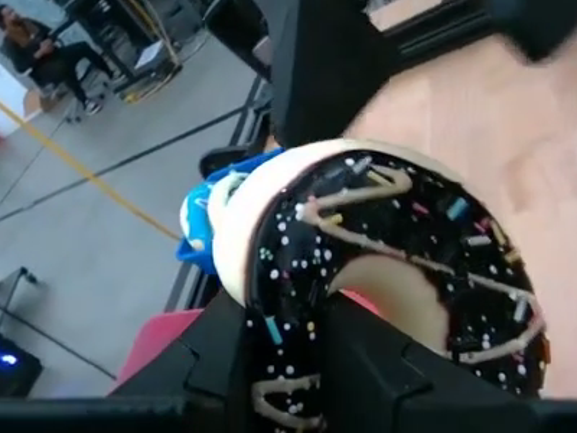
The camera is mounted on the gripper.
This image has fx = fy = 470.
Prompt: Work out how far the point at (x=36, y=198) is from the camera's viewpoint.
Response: 3.910 meters

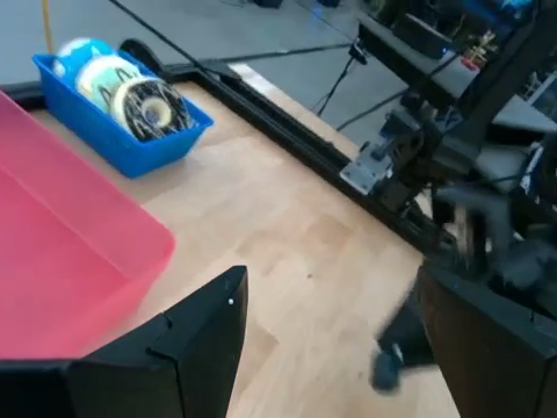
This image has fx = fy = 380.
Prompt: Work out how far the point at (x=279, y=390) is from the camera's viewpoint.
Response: 0.297 meters

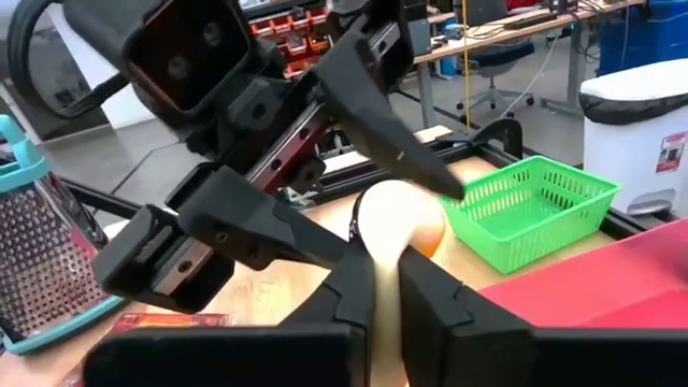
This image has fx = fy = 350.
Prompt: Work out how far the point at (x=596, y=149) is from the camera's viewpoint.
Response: 1.457 meters

